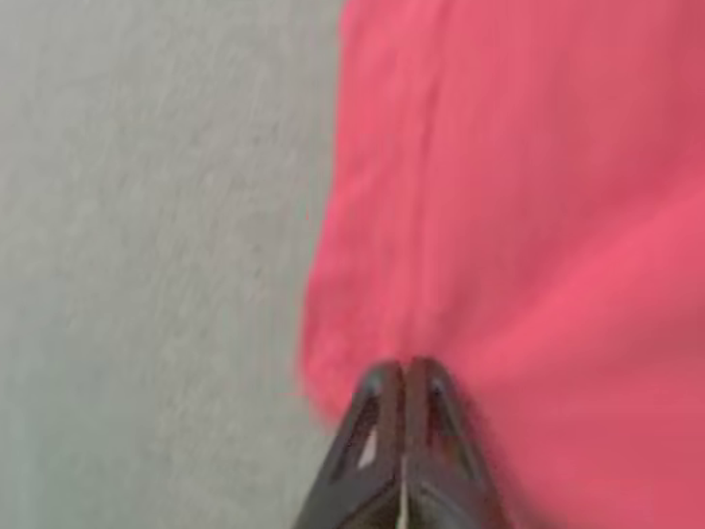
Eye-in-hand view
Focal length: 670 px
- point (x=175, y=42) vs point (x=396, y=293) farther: point (x=175, y=42)
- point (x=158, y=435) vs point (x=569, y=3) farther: point (x=158, y=435)
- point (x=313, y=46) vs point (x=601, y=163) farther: point (x=313, y=46)
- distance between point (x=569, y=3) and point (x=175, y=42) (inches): 6.2
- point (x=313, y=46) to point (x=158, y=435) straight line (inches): 5.0
